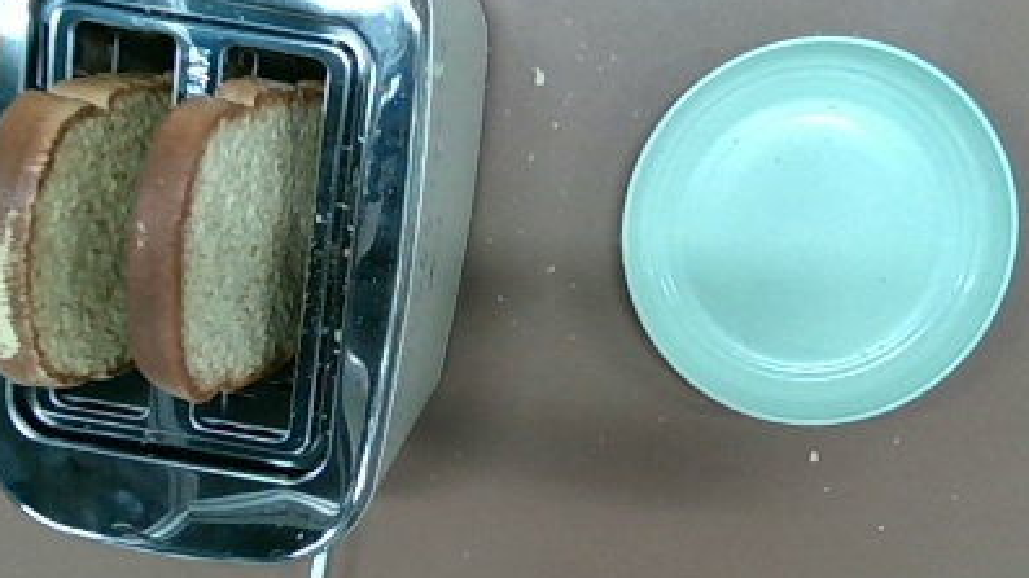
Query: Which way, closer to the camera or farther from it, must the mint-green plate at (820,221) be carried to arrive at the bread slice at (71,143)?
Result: Closer.
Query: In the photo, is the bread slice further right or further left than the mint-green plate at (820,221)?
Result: Left.
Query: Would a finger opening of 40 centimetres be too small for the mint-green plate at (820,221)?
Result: No.
